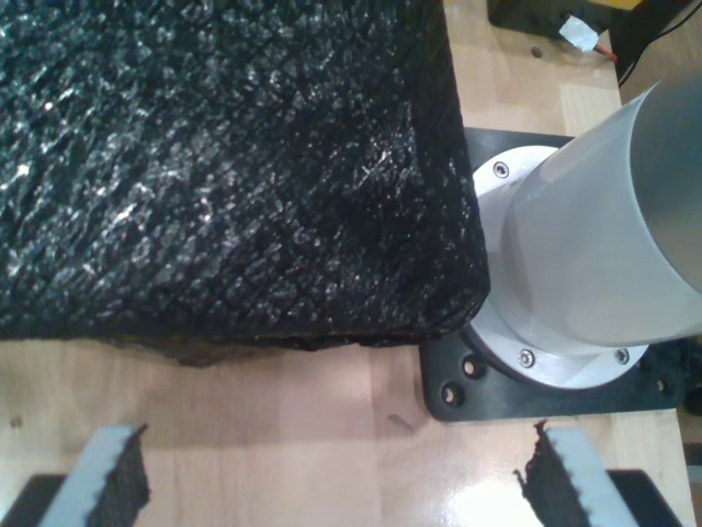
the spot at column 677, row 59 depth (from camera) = 138.2 cm
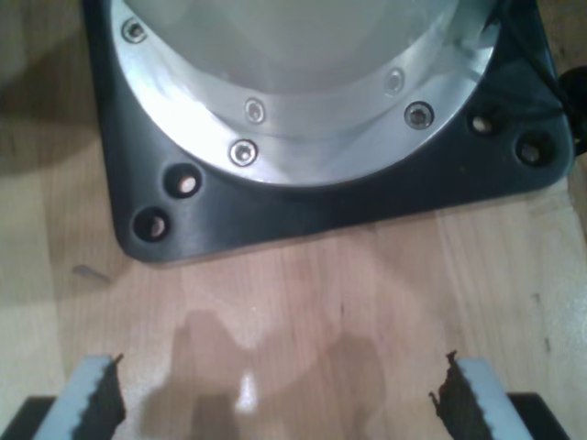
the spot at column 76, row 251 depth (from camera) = 18.6 cm
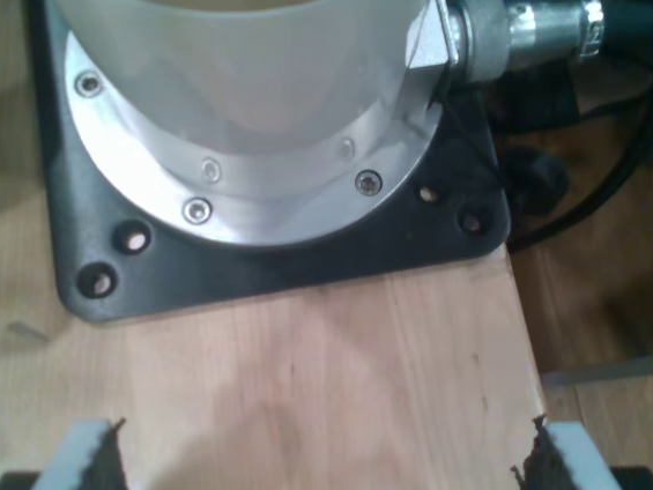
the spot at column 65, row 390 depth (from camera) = 21.8 cm
